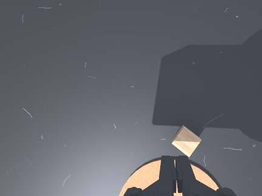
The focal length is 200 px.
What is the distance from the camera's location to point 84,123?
212 millimetres

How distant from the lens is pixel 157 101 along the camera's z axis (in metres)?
0.198

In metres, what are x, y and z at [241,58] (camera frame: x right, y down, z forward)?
(0.109, -0.039, 0.183)

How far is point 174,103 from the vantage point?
194mm

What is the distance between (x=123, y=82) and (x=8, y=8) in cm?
16.7

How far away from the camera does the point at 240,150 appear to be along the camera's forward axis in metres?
0.179

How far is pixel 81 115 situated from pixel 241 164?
0.161 meters

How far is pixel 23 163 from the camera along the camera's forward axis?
223mm

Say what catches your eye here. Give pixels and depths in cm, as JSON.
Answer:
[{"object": "cube", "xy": [185, 140], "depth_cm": 17.2}]

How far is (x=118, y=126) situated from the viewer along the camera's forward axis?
0.671 ft

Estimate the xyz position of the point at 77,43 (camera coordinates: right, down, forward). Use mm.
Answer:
(-58, -61, 219)

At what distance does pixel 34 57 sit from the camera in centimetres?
22.9

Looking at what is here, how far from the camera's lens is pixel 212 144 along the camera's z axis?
0.185m
